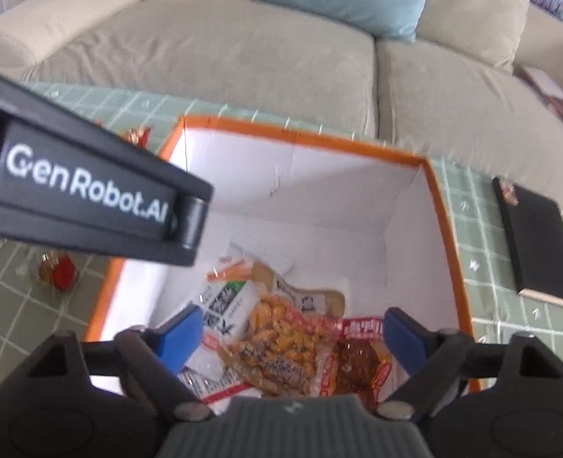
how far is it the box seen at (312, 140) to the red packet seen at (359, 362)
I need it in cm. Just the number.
18.6

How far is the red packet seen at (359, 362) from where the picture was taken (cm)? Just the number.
26.0

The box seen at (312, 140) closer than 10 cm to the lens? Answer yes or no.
no

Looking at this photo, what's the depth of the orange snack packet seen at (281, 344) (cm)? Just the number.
25.5

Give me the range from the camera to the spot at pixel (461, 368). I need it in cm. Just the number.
7.1

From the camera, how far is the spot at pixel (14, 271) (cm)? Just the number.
27.8

